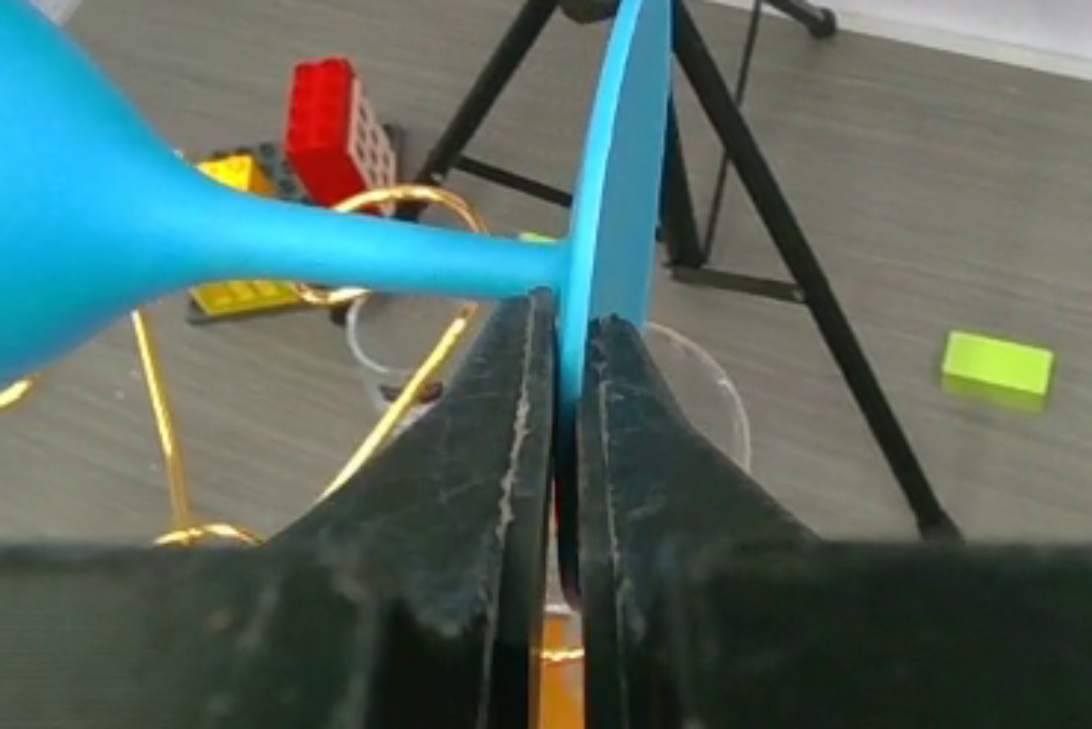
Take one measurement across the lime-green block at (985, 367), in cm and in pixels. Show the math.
Actual span ≈ 5.0 cm
Opposite edges: (946, 359), (1050, 382)
Span in the image = √((1050 − 946)² + (382 − 359)²) = 107 px
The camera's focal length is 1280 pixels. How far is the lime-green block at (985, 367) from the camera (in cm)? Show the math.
Distance from the camera = focal length × actual span ÷ span in the image = 1280 × 5.0 ÷ 107 = 59.8 cm
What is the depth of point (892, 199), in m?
0.731
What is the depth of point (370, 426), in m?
0.700
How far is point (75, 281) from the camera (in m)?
0.149
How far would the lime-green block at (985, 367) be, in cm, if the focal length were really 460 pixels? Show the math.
Distance from the camera = focal length × actual span ÷ span in the image = 460 × 5.0 ÷ 107 = 21.5 cm
